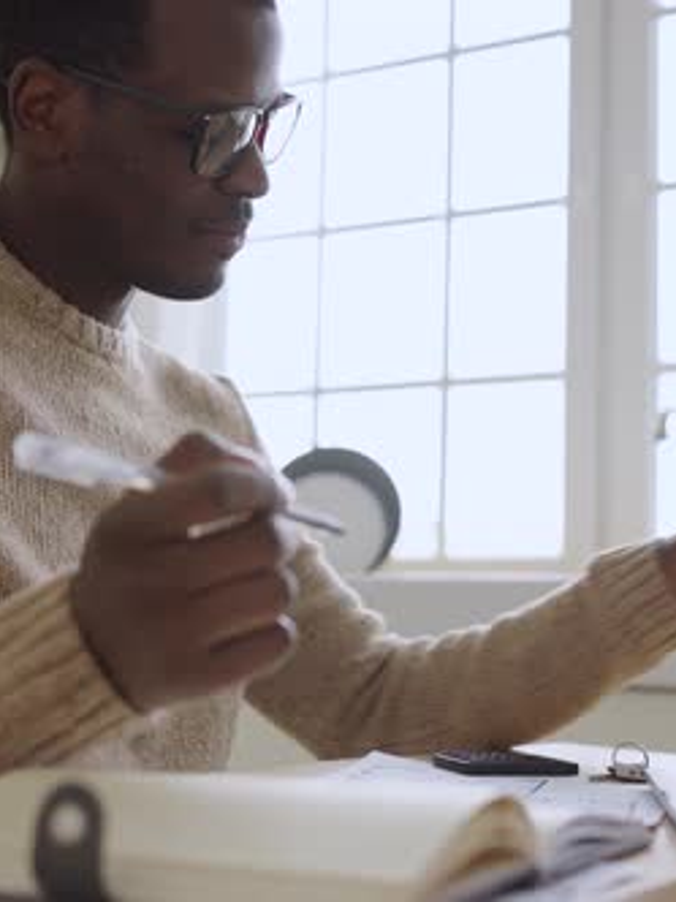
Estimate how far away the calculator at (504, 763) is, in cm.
98.7
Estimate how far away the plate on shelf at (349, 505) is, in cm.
233.8
